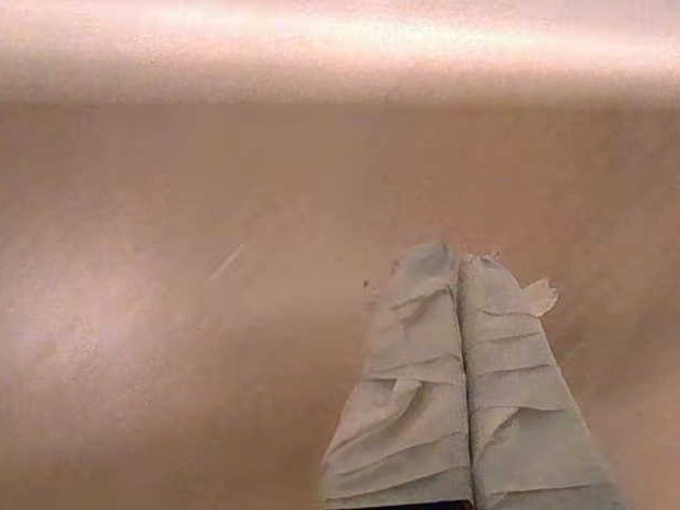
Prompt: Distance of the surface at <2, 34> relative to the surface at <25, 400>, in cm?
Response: 16.4 centimetres

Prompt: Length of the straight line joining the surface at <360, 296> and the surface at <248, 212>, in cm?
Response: 8.9 centimetres

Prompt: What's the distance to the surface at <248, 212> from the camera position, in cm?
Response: 33.6 centimetres

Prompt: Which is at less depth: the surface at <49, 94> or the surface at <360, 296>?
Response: the surface at <49, 94>

